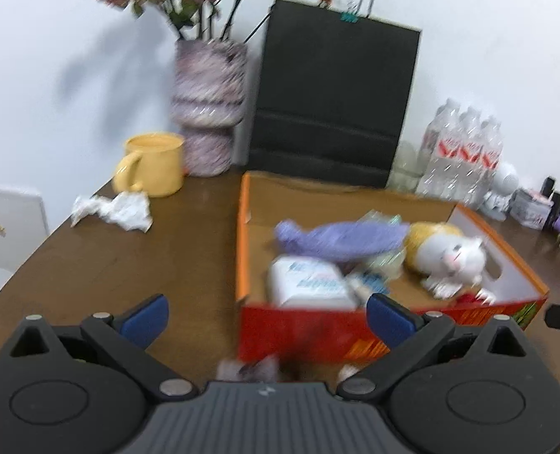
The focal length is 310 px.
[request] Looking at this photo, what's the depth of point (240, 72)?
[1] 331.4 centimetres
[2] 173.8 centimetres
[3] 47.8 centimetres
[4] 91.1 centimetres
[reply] 3
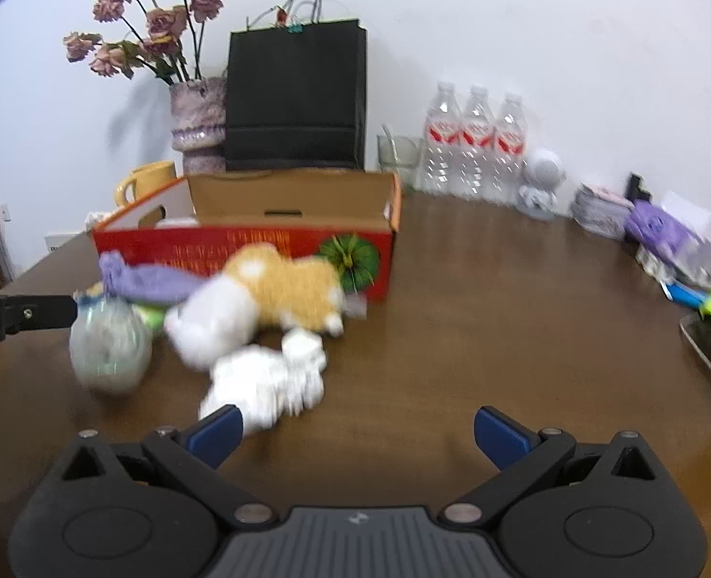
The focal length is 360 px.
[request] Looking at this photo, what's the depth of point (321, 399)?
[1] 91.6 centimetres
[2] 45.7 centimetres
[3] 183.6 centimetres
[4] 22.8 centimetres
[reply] 4
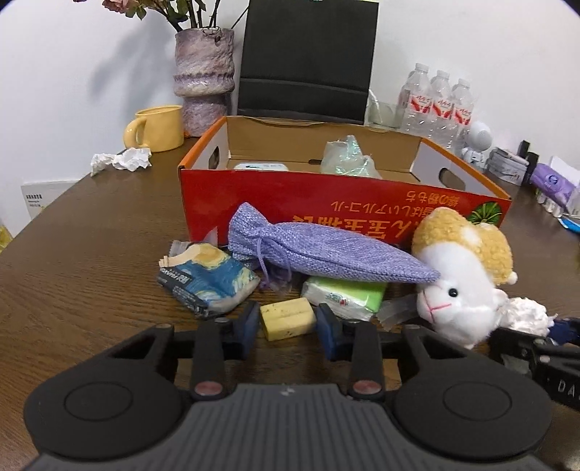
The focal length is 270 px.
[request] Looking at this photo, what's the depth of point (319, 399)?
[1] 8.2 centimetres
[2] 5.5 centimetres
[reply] 2
